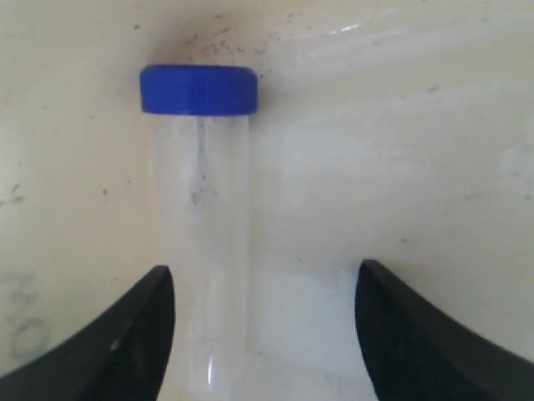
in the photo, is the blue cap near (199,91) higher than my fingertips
yes

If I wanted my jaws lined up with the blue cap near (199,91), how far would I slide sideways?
left 1.6 cm

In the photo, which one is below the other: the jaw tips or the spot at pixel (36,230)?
the jaw tips

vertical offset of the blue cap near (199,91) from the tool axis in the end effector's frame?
up 5.7 cm

